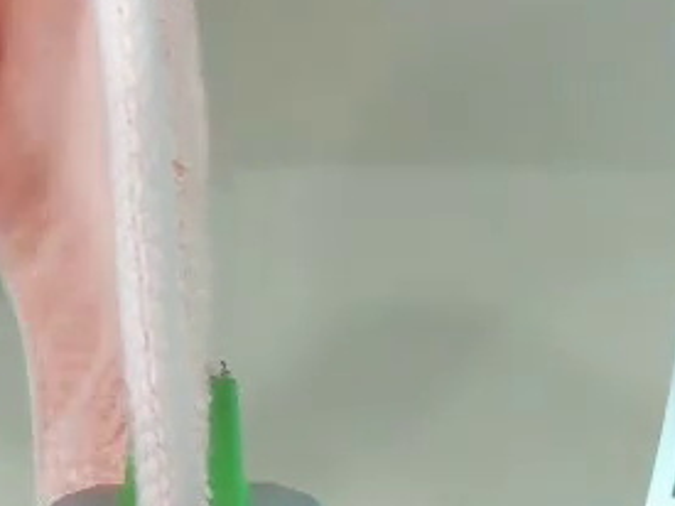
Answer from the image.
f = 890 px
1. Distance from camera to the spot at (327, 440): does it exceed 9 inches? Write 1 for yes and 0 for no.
1
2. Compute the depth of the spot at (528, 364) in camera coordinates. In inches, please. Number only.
21
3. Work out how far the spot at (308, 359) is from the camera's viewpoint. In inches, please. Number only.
21
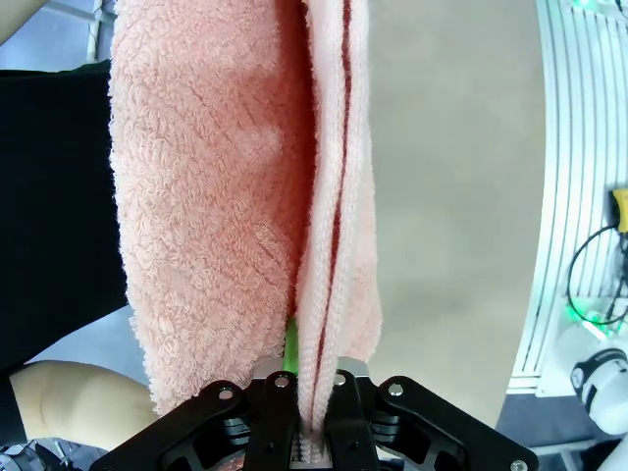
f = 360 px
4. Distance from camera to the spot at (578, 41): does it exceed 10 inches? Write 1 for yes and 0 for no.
1
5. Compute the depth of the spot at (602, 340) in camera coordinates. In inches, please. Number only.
19
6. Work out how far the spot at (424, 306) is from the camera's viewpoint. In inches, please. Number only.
20
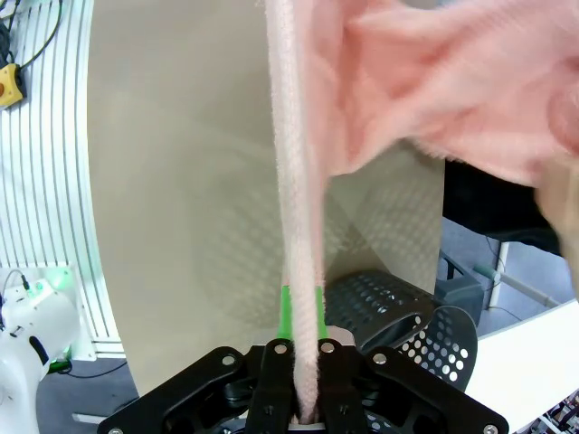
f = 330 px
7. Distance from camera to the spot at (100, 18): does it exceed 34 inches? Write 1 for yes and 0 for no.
0
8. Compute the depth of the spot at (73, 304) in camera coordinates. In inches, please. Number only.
23
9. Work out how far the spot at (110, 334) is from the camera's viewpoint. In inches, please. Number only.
25
